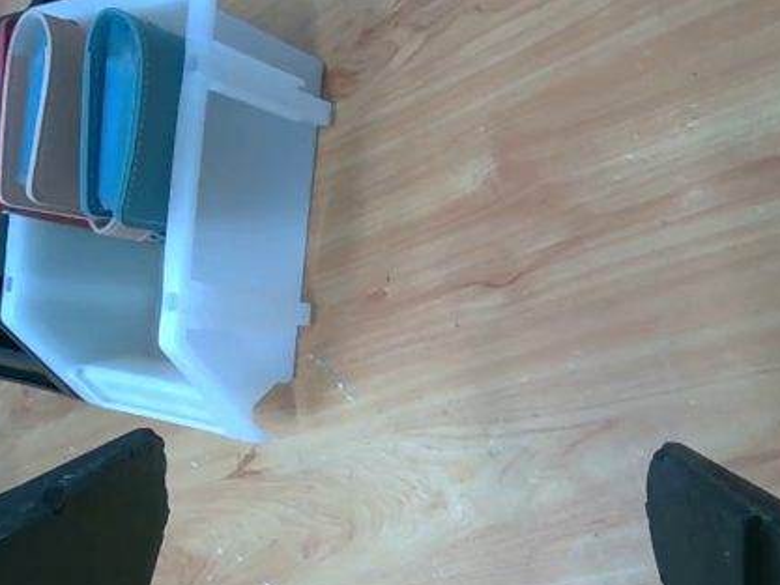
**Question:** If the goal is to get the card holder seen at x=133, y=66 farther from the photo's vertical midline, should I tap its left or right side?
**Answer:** Right

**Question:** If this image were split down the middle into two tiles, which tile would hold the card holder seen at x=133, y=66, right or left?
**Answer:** Left

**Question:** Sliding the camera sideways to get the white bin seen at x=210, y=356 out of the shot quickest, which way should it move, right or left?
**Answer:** Right

